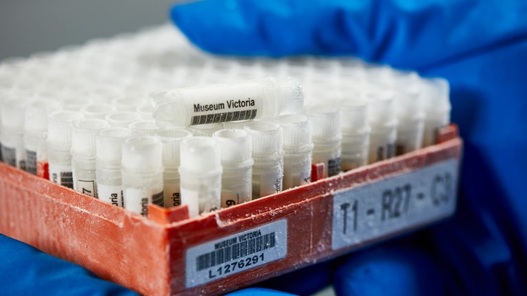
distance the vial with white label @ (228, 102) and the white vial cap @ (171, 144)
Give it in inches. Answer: 0.9
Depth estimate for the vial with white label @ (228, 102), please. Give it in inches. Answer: 12.9
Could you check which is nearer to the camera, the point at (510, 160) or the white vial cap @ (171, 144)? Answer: white vial cap @ (171, 144)
